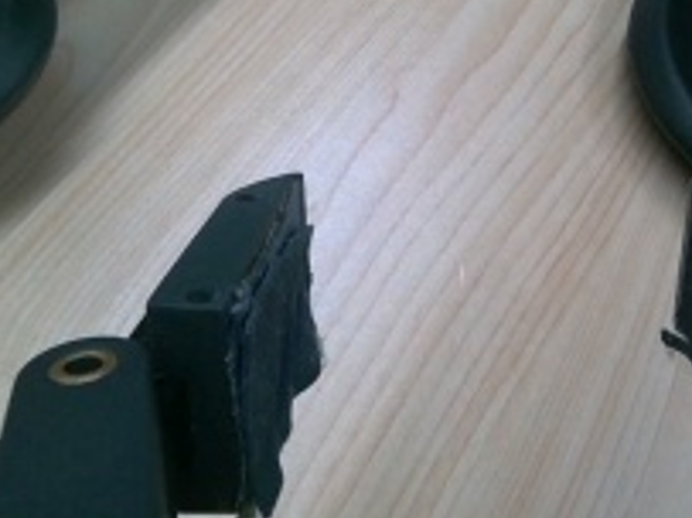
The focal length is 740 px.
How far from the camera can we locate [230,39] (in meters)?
0.24

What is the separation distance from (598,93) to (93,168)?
6.57 inches

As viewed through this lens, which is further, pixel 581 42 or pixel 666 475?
pixel 581 42

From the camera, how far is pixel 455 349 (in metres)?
0.21

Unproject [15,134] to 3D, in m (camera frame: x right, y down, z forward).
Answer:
(-0.094, -0.036, 0.222)

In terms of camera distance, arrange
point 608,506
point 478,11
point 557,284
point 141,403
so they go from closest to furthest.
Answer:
1. point 141,403
2. point 608,506
3. point 557,284
4. point 478,11

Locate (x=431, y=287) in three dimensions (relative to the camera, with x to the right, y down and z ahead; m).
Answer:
(0.025, 0.008, 0.214)

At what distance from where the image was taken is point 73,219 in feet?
0.70

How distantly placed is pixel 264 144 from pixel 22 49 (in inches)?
2.73

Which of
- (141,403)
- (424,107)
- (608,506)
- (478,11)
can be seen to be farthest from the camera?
(478,11)

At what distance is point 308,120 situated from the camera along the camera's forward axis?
23.4 cm

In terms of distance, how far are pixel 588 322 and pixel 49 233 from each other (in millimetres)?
154

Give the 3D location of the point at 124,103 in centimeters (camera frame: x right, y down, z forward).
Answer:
(-6.6, -4.7, 23.0)

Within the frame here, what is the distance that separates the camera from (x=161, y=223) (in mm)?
215

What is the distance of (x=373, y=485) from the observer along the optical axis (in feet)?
0.62

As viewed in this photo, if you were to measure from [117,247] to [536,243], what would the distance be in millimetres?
121

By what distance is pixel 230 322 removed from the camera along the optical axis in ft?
0.24

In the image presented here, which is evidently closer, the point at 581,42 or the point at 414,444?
the point at 414,444

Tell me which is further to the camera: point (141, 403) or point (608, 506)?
point (608, 506)

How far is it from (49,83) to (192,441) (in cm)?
18.3

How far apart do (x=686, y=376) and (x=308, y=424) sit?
0.362 feet

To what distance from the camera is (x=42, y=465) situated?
0.204 ft

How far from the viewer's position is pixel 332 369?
20.1cm
